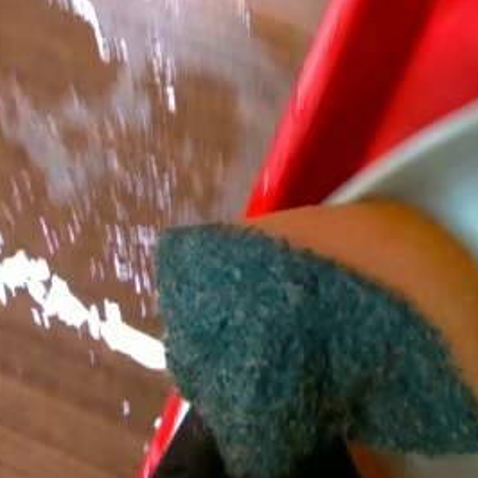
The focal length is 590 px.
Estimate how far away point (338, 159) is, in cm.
9.9
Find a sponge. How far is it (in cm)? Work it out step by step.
Location: (335, 318)
Endpoints: (315, 206), (352, 441)
Size in pixels = √((352 − 315)² + (441 − 206)²) = 238 px
Physical size ≈ 3.3 cm
Distance from the camera = focal length × physical size ÷ size in pixels = 590 × 3.3 ÷ 238 = 8.2 cm
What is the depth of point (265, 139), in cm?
10.7
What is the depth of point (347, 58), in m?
0.092
